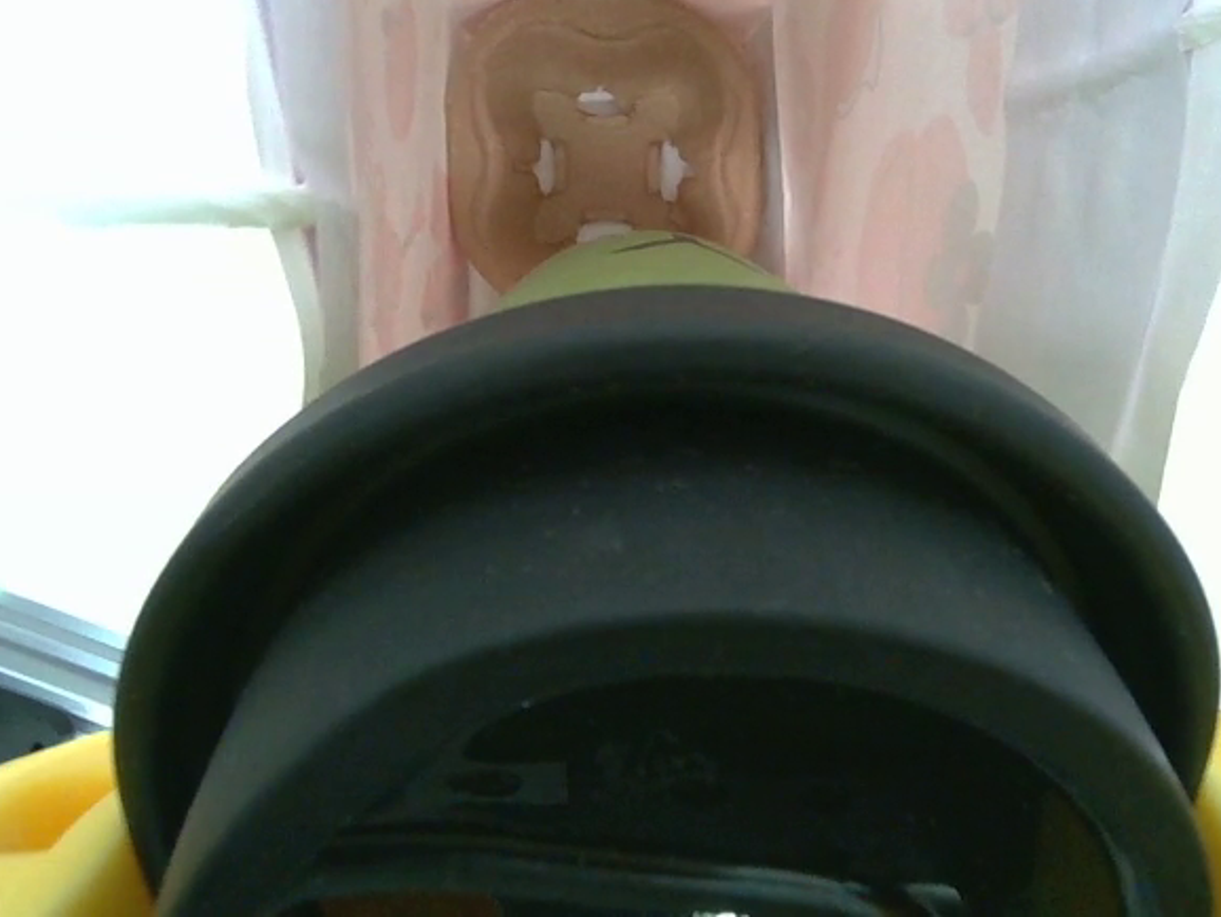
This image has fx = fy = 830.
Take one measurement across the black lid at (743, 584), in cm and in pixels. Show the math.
Real size ~ 7.6 cm
Edges: (157, 584), (1198, 584)
Apparent size = 1198 - 157 = 1041 px
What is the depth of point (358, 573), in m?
0.06
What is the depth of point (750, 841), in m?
0.06
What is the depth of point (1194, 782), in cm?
6.7
